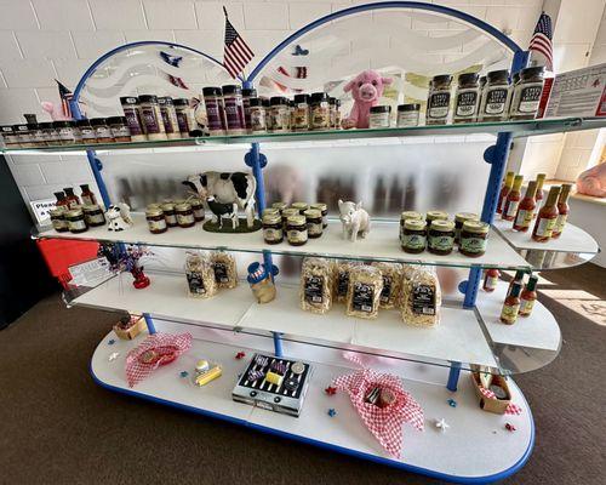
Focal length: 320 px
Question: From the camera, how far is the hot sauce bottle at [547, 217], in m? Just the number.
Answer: 0.846

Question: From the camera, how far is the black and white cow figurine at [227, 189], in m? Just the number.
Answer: 1.098

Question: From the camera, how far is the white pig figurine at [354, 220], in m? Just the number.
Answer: 0.969

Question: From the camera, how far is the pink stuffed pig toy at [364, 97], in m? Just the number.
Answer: 0.873

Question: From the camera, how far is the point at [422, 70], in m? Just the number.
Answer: 1.221

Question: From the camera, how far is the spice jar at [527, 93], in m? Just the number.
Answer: 0.714

